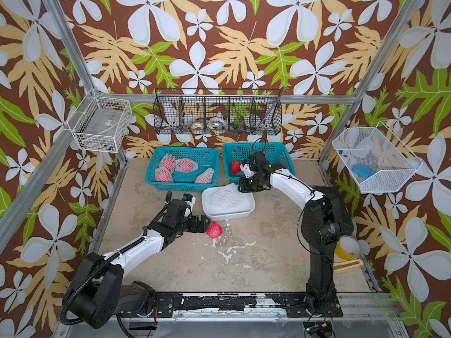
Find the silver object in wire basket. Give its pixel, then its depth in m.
(216, 124), 0.984 m
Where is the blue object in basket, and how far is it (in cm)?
(362, 170), 81.6 cm
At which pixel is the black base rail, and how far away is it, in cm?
(295, 306), 75.4 cm
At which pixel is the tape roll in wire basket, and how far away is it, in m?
(197, 126), 0.976 m
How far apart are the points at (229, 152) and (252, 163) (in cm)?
39.6
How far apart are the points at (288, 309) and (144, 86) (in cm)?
107.4
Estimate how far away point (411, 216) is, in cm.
68.8
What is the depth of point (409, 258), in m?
0.697
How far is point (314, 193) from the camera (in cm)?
58.0
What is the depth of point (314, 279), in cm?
64.2
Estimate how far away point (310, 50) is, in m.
0.810
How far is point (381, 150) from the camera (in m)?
0.816
